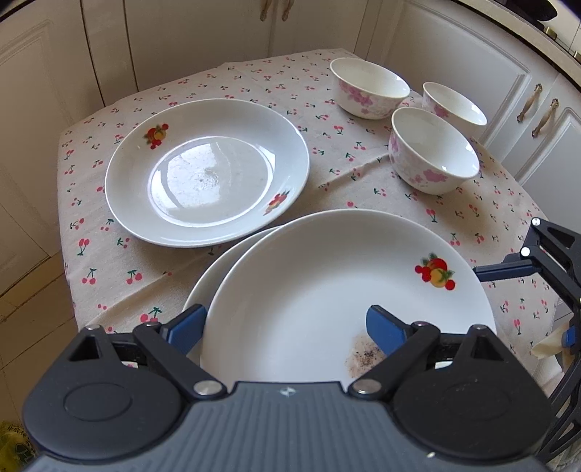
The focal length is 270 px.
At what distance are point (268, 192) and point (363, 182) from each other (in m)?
0.097

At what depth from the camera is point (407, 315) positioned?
16.2 centimetres

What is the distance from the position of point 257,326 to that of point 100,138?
0.299m

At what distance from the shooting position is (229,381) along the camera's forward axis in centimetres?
12.0

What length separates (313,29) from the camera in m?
0.628

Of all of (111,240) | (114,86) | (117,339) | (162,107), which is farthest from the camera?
(114,86)

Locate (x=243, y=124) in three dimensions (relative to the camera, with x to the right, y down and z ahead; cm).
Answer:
(-4.6, -12.5, 26.2)

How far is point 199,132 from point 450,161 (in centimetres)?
28.5

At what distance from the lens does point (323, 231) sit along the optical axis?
0.550 feet

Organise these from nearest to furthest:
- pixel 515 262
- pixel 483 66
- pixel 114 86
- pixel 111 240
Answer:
pixel 515 262
pixel 111 240
pixel 114 86
pixel 483 66

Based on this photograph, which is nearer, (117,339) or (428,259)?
(117,339)

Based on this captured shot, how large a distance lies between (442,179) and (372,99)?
5.08 inches

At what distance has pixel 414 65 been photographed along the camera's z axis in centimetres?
66.1

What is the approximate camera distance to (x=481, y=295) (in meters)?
0.137

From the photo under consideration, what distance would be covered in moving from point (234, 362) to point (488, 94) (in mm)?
864

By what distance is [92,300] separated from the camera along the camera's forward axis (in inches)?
6.69

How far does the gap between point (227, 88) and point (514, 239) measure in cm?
43.2

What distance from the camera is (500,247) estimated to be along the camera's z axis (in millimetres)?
242

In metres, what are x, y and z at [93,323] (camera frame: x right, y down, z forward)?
(-0.146, 0.060, 0.159)

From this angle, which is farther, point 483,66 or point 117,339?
point 483,66

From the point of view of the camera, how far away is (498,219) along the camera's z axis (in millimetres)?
264

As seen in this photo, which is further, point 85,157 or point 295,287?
point 85,157

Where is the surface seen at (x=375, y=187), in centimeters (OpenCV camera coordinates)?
(8.7, -5.6, 25.6)
